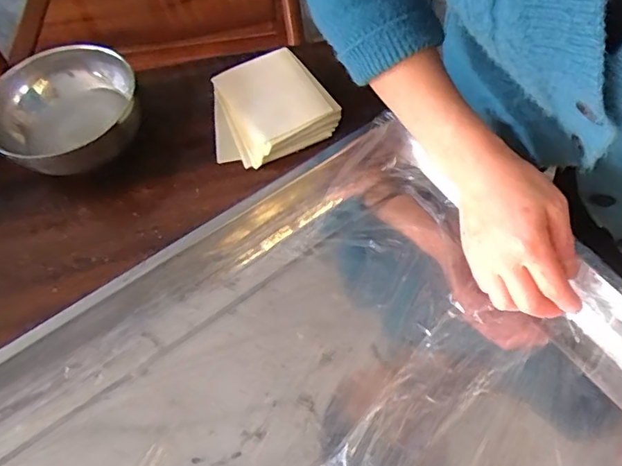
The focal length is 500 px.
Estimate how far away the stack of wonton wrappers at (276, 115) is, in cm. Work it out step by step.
Opposite edges: (216, 157), (340, 105)
Real size ≈ 13.9 cm
Size in pixels = √((340 - 216)² + (157 - 105)²) = 134 px
Distance from the camera = focal length × real size / size in pixels = 500 × 13.9 / 134 = 51.9 cm
